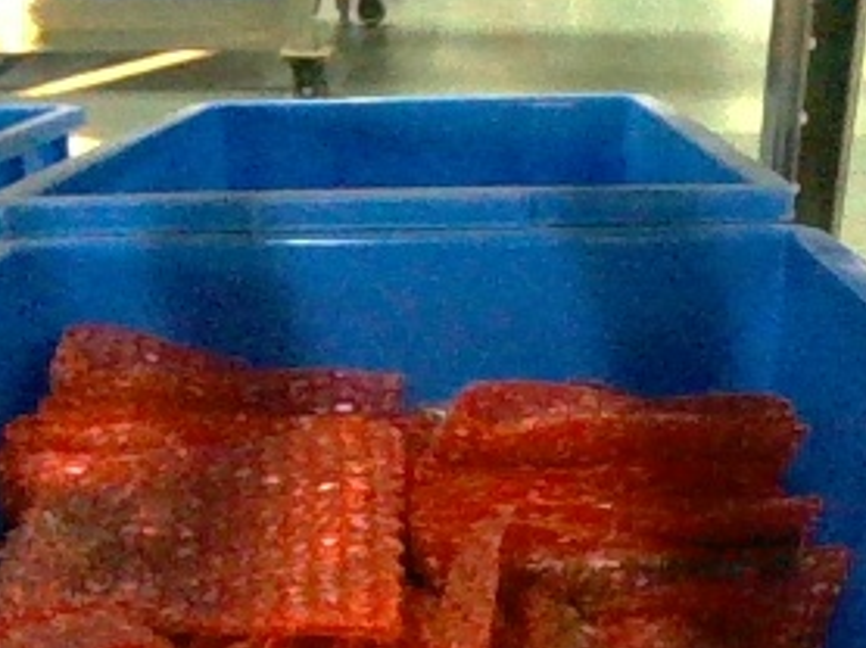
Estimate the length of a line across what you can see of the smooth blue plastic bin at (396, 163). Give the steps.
Real size ~ 35.1 cm
Edge pixels: (50, 170), (742, 158)
Size in pixels = sqrt((742 - 50)**2 + (170 - 158)**2) = 692 px
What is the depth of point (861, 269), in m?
0.478
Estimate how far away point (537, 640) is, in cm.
40.2
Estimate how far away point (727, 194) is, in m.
0.549
